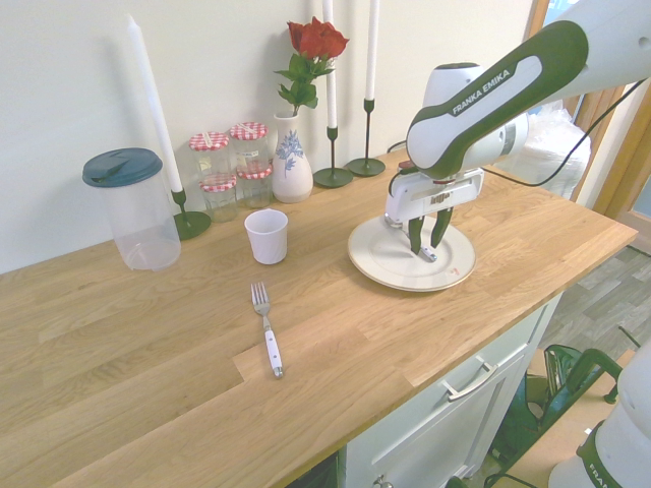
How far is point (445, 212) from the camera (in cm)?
75.4
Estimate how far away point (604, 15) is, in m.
0.355
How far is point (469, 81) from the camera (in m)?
0.572
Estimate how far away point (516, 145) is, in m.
0.553
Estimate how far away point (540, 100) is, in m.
0.409
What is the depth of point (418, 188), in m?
0.679
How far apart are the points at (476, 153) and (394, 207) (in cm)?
18.8
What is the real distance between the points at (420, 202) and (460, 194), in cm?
9.1
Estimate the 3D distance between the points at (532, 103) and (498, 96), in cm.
3.5
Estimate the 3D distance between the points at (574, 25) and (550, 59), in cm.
3.1
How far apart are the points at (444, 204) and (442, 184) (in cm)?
5.6
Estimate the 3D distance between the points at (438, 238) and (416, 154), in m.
0.288
